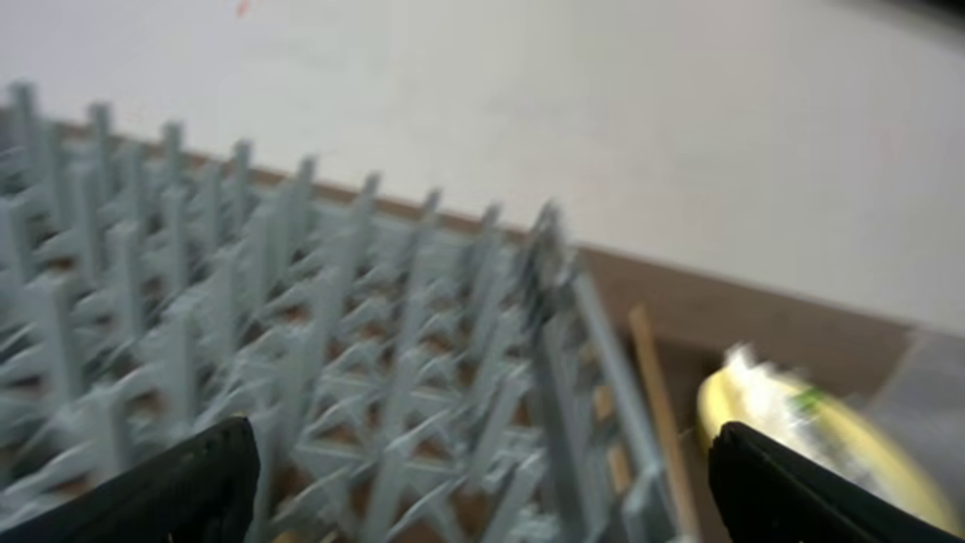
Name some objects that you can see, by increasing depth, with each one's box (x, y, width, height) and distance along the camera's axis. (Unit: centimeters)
- gray plastic dish rack: [0, 84, 677, 459], 23.5 cm
- yellow bowl: [698, 370, 265, 167], 37.4 cm
- wooden stick: [629, 305, 71, 235], 43.2 cm

